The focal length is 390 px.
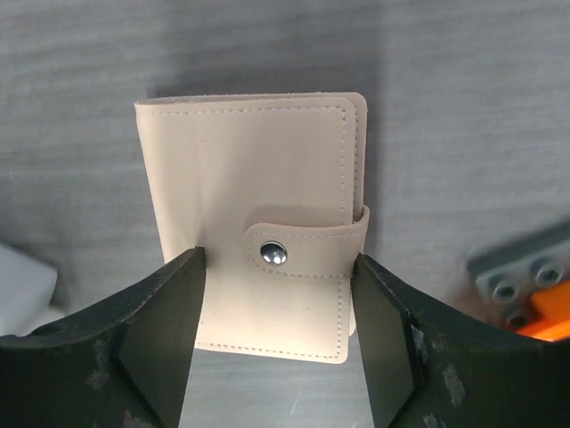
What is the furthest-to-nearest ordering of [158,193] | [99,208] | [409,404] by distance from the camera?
[99,208] → [158,193] → [409,404]

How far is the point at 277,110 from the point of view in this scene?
11.8 centimetres

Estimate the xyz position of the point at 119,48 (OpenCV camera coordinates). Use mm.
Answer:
(-58, -58, 135)

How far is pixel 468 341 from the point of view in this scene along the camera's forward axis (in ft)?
0.198

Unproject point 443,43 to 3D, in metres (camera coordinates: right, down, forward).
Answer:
(0.053, -0.057, 0.128)

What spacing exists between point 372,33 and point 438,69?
0.084ft

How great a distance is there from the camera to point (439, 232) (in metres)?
0.155

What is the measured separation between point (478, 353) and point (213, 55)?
122mm

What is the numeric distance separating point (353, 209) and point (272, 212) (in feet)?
0.088

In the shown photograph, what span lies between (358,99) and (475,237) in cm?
8.0

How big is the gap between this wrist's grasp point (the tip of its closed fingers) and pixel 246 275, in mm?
13

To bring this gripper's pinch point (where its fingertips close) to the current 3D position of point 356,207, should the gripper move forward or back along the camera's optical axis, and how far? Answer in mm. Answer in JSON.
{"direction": "back", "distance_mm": 20}

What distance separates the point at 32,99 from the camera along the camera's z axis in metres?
0.144

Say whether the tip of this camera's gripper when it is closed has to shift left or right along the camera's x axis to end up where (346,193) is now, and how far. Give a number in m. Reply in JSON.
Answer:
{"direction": "right", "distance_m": 0.024}

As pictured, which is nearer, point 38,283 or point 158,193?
point 158,193

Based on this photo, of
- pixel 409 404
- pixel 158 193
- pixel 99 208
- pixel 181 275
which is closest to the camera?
pixel 409 404

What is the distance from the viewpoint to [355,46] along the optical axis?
5.11 inches

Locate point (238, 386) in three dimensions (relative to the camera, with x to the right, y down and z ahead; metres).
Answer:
(-0.024, 0.088, 0.196)

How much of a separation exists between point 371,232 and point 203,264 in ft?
0.223

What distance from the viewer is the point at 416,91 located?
134 mm

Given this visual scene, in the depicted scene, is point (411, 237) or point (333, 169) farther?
point (411, 237)

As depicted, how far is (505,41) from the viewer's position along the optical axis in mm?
126

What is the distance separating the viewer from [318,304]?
143 millimetres

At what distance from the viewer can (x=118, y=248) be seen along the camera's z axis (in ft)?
0.550

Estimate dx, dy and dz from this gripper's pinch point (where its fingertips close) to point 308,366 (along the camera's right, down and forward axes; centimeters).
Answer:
(1.5, 5.7, 3.8)

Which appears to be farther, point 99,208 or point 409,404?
point 99,208

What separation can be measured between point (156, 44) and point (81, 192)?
0.068 m
